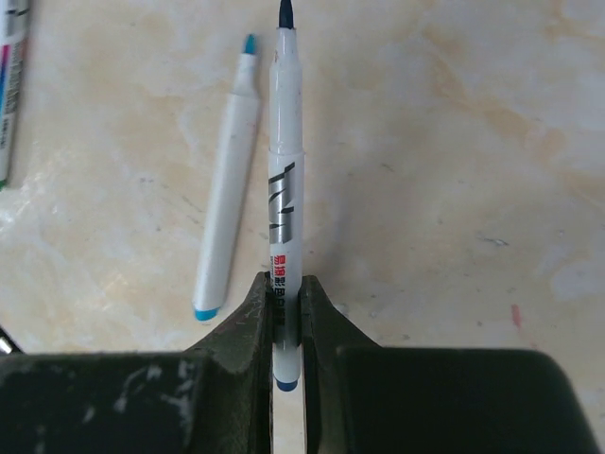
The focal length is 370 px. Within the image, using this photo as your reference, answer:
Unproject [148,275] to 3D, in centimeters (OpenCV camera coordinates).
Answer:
(-6.9, 2.1, 16.7)

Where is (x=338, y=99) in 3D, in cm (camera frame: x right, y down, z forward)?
(1.3, -4.5, 12.9)

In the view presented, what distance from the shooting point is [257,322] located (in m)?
0.09

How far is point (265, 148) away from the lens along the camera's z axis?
139mm

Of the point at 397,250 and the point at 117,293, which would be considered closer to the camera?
the point at 397,250

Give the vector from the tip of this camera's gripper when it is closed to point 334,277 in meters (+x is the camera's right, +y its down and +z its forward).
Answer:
(0.016, -0.001, 0.000)

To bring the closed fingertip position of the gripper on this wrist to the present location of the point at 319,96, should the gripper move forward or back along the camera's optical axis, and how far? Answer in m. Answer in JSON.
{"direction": "back", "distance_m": 0.019}

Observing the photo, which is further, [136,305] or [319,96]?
[136,305]

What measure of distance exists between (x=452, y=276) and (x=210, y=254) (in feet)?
0.31

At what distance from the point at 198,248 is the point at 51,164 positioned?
0.07m

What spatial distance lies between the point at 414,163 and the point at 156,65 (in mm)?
102

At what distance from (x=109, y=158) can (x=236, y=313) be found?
0.10m

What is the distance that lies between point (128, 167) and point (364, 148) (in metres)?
0.10

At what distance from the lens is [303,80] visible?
129mm

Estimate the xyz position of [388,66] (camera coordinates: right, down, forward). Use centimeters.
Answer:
(2.8, -5.4, 12.2)

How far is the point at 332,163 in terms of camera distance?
0.14m

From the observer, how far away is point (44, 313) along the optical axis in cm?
18.7

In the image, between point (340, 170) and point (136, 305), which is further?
point (136, 305)

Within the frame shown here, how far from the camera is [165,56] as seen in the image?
0.14 m

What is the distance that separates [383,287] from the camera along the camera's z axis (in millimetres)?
146

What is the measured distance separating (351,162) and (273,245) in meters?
0.04

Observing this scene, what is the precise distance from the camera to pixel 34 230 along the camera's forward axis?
172mm

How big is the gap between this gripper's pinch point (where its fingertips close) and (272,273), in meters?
0.03

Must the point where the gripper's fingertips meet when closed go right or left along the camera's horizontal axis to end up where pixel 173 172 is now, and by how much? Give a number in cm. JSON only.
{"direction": "left", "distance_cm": 4.8}

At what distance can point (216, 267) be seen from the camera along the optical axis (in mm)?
151
